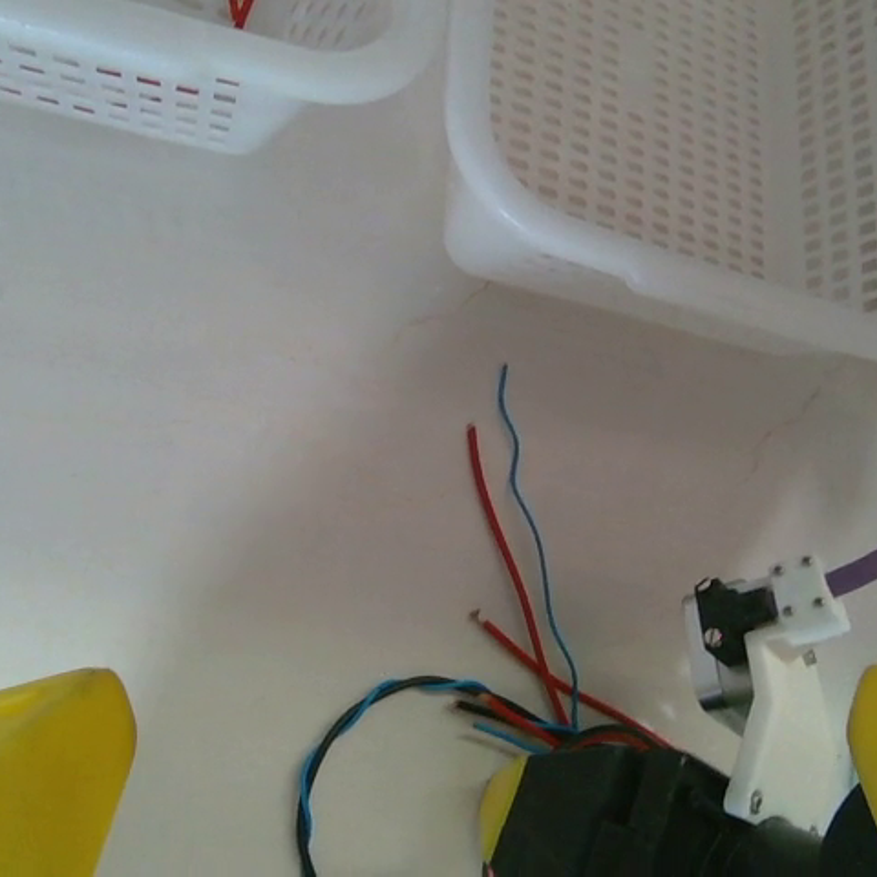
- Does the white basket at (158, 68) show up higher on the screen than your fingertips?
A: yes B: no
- A
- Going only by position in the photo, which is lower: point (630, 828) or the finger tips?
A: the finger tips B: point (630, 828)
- B
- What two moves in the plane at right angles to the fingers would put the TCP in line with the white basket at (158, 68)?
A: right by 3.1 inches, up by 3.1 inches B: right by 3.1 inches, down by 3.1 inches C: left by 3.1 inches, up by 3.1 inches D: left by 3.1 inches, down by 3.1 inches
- C
